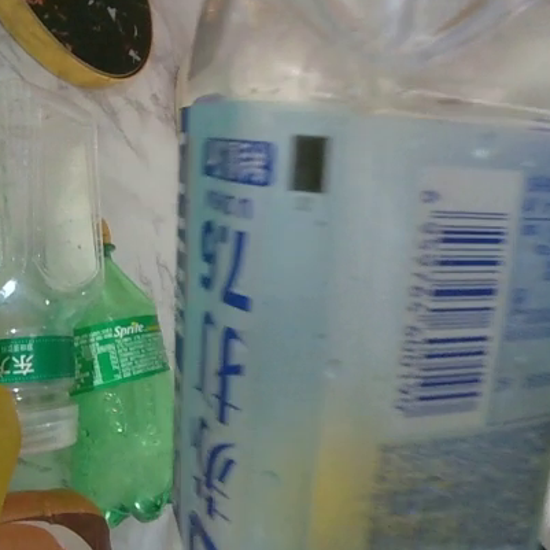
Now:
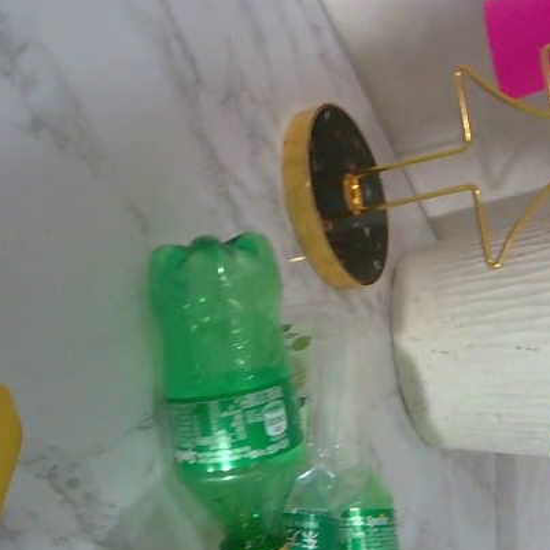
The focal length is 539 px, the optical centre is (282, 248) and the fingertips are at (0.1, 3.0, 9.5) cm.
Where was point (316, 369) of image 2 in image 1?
out of view
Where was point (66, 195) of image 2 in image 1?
out of view
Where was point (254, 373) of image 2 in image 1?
out of view
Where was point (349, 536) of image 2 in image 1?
[94, 353]
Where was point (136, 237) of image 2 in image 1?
out of view
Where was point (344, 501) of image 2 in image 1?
[72, 314]
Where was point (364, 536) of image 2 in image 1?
[112, 349]
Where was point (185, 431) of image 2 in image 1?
out of view
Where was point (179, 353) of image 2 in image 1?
out of view
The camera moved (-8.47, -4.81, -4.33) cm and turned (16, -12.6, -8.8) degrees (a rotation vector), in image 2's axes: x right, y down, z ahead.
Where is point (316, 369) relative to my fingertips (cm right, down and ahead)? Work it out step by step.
Match in image 1: out of view, so can't triangulate
Depth by eye ≈ 29.2 cm
Right of the camera = (x - centre x) · depth / focal length = (316 - 282) · 29.2 / 539 = 1.8 cm
Down from the camera = (y - centre y) · depth / focal length = (369 - 248) · 29.2 / 539 = 6.6 cm
From the fingertips = (right, down, depth) - fingertips = (1.8, 6.6, 29.2) - (0.1, 3.0, 9.5) = (1.7, 3.6, 19.7) cm
Is that point where the fingertips would close? no
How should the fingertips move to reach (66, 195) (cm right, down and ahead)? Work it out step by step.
Match in image 1: out of view, so can't triangulate
Depth by eye ≈ 23.2 cm
Right of the camera = (x - centre x) · depth / focal length = (66 - 282) · 23.2 / 539 = -9.3 cm
Down from the camera = (y - centre y) · depth / focal length = (195 - 248) · 23.2 / 539 = -2.3 cm
From the fingertips = (right, down, depth) - fingertips = (-9.3, -2.3, 23.2) - (0.1, 3.0, 9.5) = (-9.4, -5.3, 13.7) cm
Is that point where the fingertips would close? no
